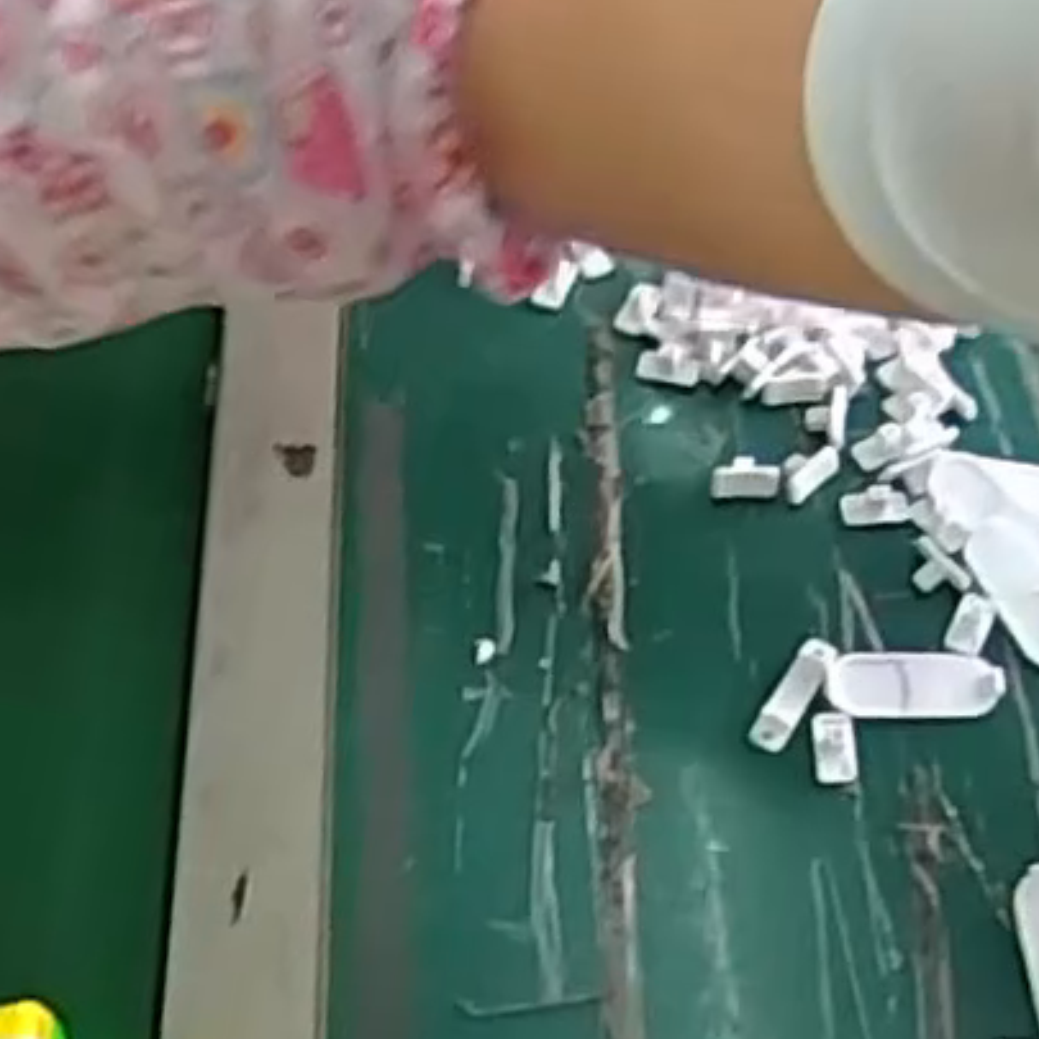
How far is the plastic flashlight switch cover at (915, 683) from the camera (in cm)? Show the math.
Edge pixels: (825, 686), (1005, 686)
True span ≈ 5.2 cm
Apparent span = 1005 - 825 = 180 px
Focal length ≈ 1490 px
Depth = focal length · true span / apparent span = 1490 · 5.2 / 180 = 43.0 cm
